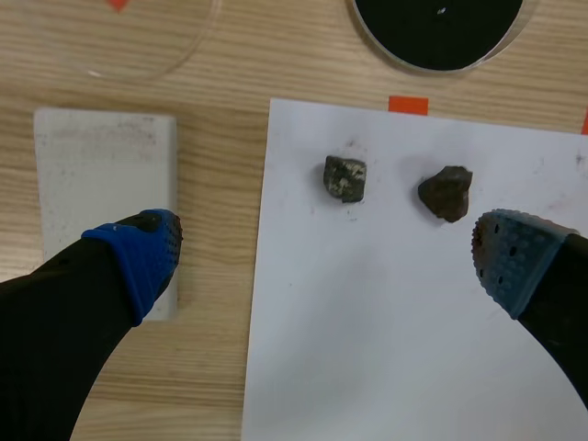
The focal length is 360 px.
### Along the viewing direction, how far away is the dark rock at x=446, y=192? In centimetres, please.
17.1

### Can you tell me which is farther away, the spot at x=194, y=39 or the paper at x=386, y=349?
paper at x=386, y=349

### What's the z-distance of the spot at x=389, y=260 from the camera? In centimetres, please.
19.4

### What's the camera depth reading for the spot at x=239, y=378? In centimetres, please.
20.4

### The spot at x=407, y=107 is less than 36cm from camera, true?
Yes

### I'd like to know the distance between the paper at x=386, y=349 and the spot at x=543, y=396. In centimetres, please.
10.3

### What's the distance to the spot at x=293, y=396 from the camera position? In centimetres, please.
20.7

